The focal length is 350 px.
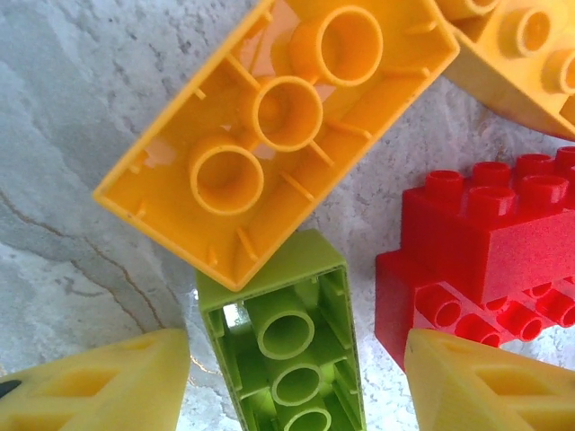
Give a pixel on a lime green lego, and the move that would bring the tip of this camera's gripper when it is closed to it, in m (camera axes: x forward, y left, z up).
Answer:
(286, 333), offset (-0.010, 0.003, 0.007)

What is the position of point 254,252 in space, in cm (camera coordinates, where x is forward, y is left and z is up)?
(7.0, 0.7, -0.7)

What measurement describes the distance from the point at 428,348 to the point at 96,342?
0.265ft

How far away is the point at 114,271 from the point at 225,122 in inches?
1.77

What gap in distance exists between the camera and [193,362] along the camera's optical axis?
0.100 m

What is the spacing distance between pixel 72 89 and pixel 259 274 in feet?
0.172

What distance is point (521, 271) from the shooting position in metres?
0.081

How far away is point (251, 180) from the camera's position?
0.220ft

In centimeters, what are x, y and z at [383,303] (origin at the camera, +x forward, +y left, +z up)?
(10.8, -2.8, -2.7)

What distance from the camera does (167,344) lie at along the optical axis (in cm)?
8.0

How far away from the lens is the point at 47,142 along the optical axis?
0.231 feet

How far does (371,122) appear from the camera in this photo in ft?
0.228

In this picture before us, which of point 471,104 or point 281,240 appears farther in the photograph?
point 471,104

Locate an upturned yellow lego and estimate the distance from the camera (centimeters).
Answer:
(278, 135), 7.0 centimeters

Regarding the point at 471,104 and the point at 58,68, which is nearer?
the point at 58,68

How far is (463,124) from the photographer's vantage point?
3.92 inches

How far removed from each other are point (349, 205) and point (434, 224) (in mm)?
22

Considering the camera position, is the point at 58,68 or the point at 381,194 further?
the point at 381,194

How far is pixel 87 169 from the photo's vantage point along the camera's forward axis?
0.074m
